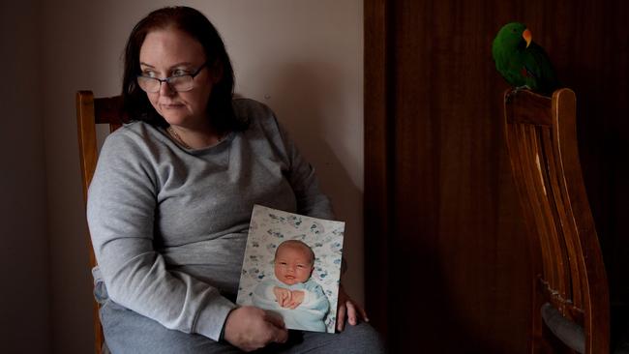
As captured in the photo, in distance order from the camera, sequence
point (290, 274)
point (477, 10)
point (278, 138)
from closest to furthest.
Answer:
point (290, 274), point (278, 138), point (477, 10)

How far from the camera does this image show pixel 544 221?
3.98 ft

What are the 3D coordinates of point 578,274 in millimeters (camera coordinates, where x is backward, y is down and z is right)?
(-1067, 176, 476)

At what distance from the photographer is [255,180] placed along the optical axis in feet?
3.96

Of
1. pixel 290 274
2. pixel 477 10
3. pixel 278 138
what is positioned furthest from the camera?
pixel 477 10

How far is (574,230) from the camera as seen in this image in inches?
40.7

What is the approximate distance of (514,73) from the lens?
1.37 meters

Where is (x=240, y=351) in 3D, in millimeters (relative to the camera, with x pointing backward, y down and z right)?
(-1032, 305, -129)

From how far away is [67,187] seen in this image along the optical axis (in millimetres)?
1485

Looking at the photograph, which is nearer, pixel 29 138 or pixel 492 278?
pixel 29 138

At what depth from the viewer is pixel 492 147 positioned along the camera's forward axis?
165cm

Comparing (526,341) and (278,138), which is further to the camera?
(526,341)

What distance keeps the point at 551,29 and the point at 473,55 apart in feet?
0.72

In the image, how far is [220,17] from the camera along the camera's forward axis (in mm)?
1490

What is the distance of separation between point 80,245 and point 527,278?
1.23 m

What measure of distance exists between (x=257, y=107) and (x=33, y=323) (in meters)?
0.76

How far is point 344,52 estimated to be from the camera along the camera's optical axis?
155 centimetres

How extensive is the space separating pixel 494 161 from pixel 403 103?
31 cm

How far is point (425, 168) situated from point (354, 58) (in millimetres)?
366

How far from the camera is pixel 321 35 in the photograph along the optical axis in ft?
5.04

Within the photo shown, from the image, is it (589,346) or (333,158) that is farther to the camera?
(333,158)

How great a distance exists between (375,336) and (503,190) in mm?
742

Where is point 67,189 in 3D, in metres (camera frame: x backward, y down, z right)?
(-1.49, 0.03, -0.62)
